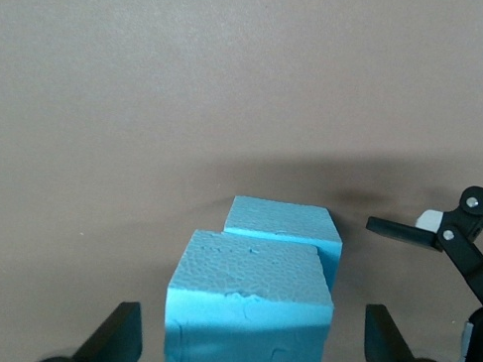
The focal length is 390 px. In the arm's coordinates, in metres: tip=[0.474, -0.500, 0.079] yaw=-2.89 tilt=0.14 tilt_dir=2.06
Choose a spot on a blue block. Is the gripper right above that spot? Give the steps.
Blue block: at (254, 217)
Where the gripper would land: (254, 313)
Offset right in the picture ~ 0.000 m
Offset up in the picture ~ 0.028 m
Picture right, in the arm's axes = (cos(yaw), sin(yaw)) = (cos(-2.89), sin(-2.89)) = (-0.969, -0.249)
Picture up, in the arm's axes = (-sin(yaw), cos(yaw)) = (0.249, -0.969)
Move = offset right * picture right + offset up * picture up = 0.000 * (-0.969, -0.249) + 0.028 * (0.249, -0.969) = (0.007, -0.027) m
Target = tip + move = (0.474, -0.500) + (0.007, -0.027) = (0.481, -0.527) m
Distance to move = sqrt(0.007**2 + (-0.027)**2) = 0.028 m
Lined up (within 0.02 m)? 0.028 >= 0.02, so no
